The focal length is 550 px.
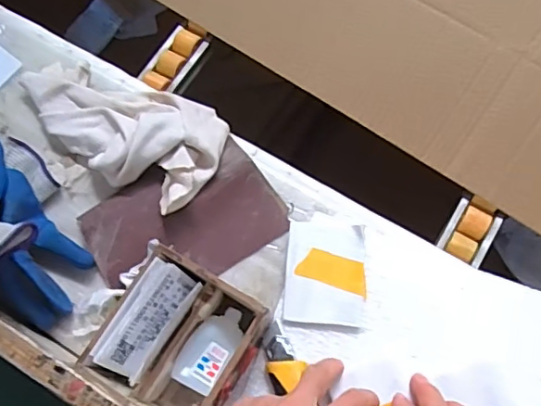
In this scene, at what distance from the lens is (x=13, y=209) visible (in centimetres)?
44.6

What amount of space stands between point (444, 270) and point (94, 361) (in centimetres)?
27.6

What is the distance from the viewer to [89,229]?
474 mm

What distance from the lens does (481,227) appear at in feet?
1.662

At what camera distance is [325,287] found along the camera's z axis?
0.442 meters

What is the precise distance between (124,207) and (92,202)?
39 mm

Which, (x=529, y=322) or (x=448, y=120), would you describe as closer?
(x=529, y=322)

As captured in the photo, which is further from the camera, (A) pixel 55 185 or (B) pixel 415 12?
(B) pixel 415 12

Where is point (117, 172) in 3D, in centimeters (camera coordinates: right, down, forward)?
(-13.2, -2.6, 47.2)

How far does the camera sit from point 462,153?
0.517 metres

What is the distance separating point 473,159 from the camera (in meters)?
0.516

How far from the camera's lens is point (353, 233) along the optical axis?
1.489 ft

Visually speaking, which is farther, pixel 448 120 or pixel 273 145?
pixel 273 145

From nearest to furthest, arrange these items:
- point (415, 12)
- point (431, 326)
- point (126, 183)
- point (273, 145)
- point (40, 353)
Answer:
point (40, 353) < point (431, 326) < point (126, 183) < point (415, 12) < point (273, 145)

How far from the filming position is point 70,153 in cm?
50.1

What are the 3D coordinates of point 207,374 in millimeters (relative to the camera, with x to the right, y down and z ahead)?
(-47, 130, 418)

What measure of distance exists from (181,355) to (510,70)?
0.390m

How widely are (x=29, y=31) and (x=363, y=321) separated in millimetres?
425

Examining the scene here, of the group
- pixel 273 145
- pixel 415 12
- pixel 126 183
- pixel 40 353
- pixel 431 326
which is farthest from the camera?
pixel 273 145

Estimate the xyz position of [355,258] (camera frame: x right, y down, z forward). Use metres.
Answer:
(0.069, 0.045, 0.447)

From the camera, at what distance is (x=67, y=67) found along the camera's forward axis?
1.731ft

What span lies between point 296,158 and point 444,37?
1.967 feet

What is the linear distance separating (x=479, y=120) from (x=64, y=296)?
40.3cm
